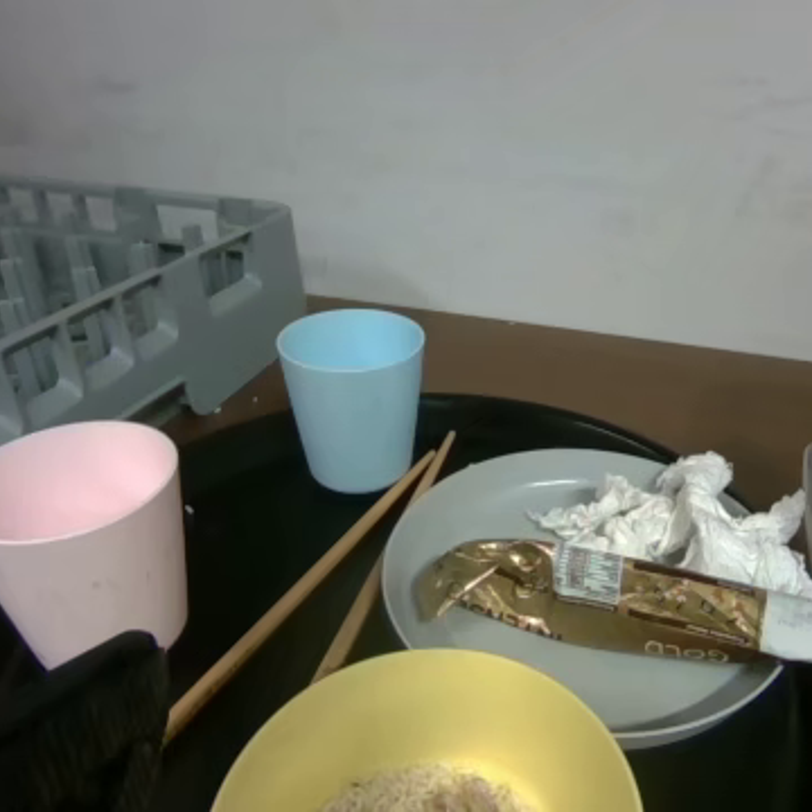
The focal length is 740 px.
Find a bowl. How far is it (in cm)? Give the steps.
Pixel: (429, 734)
Edges: (258, 730), (610, 730)
Apparent span = 610 − 258 = 352 px
True span ≈ 11.1 cm
Distance from the camera = focal length × true span ÷ apparent span = 740 × 11.1 ÷ 352 = 23.3 cm
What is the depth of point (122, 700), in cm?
8.4
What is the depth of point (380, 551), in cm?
36.6
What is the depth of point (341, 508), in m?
0.397
